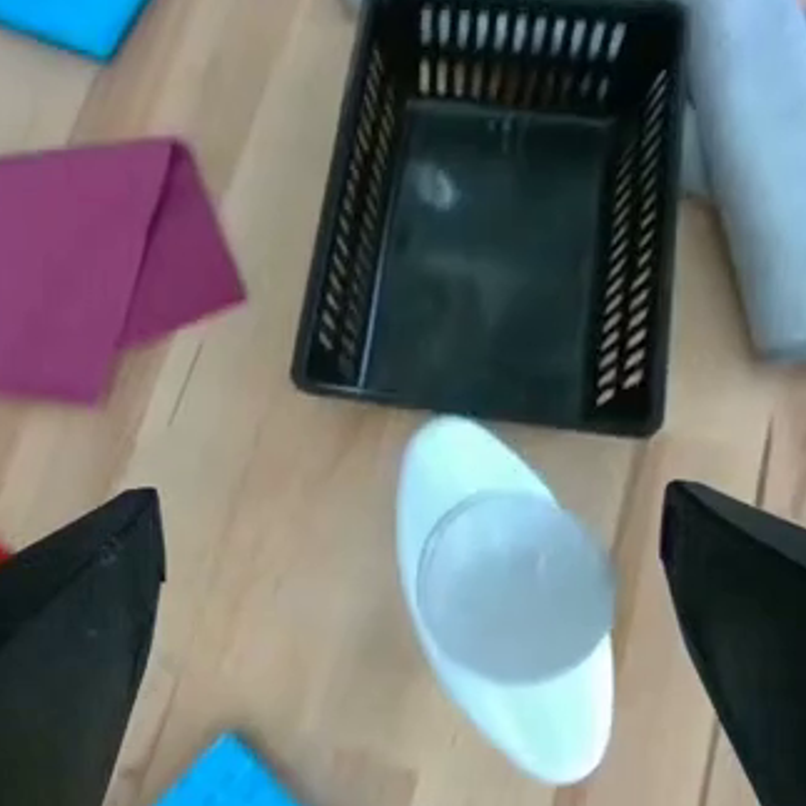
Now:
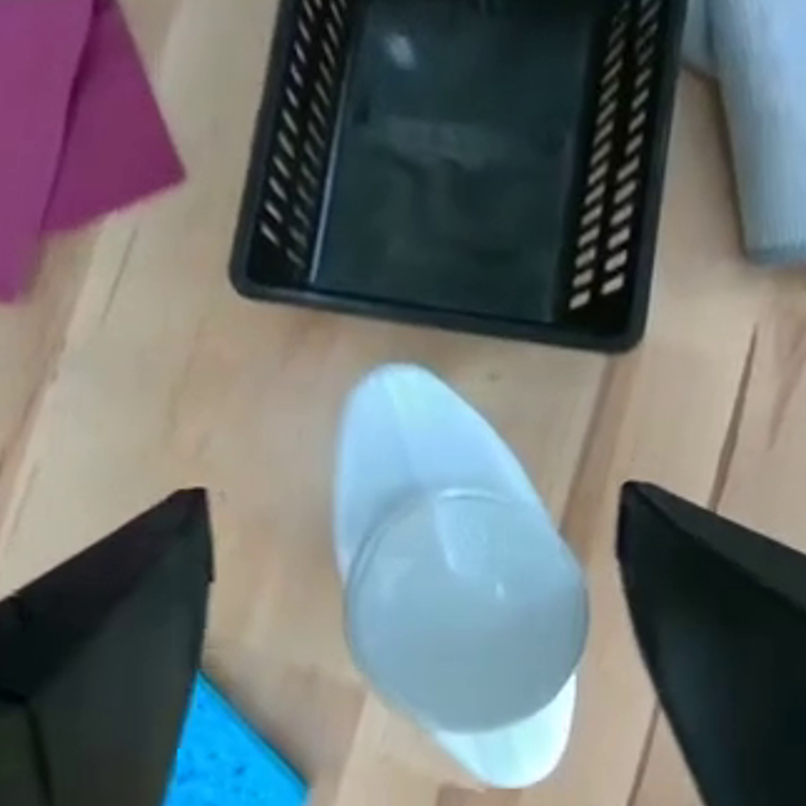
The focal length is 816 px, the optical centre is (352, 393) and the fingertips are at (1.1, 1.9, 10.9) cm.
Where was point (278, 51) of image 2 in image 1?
[332, 188]
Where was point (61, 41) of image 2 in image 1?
[141, 184]
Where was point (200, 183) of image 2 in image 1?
[260, 303]
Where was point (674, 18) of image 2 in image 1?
[673, 153]
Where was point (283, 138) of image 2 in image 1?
[337, 260]
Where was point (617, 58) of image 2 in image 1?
[625, 189]
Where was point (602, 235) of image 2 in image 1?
[621, 338]
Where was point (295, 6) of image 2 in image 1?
[347, 151]
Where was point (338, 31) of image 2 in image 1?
[382, 171]
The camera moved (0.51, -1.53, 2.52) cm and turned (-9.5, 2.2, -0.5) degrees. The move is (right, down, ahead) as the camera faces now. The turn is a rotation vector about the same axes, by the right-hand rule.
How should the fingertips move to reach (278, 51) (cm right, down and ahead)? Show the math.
In image 1: (332, 188)
Lens distortion: small
Corrected for the turn = (332, 188) rotated by (9.5, -2.2, 0.5) degrees = (301, 36)
Shift in x = 301 − 278 = 23 px
Pixels from centre = 301 − 352 = -51 px
Depth = (focal length × move right − pixels from centre × move ahead) / shift = (816 × 0.51 − (-51) × 2.52) / 23 = (416.16 − (-128.52)) / 23 = 544.68 / 23 = 23.7 cm
Right of the camera = (x − centre x) × depth / focal length = (278 − 352) × 23.7 / 816 = -2.1 cm
Down from the camera = (y − centre y) × depth / focal length = (51 − 393) × 23.7 / 816 = -9.9 cm
From the fingertips = (right, down, depth) − fingertips = (-2.1, -9.9, 23.7) − (1.1, 1.9, 10.9) = (-3.2, -11.8, 12.8) cm
Between the fingers? no
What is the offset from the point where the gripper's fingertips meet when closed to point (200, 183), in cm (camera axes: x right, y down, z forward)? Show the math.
In image 1: (260, 303)
Lens distortion: small
Corrected for the turn = (260, 303) rotated by (9.5, -2.2, 0.5) degrees = (226, 160)
Shift in x = 226 − 200 = 26 px
Pixels from centre = 226 − 352 = -126 px
Depth = (focal length × move right − pixels from centre × move ahead) / shift = (816 × 0.51 − (-126) × 2.52) / 26 = (416.16 − (-317.52)) / 26 = 733.68 / 26 = 28.2 cm
Right of the camera = (x − centre x) × depth / focal length = (200 − 352) × 28.2 / 816 = -5.3 cm
Down from the camera = (y − centre y) × depth / focal length = (183 − 393) × 28.2 / 816 = -7.3 cm
From the fingertips = (right, down, depth) − fingertips = (-5.3, -7.3, 28.2) − (1.1, 1.9, 10.9) = (-6.4, -9.2, 17.3) cm
Between the fingers? no
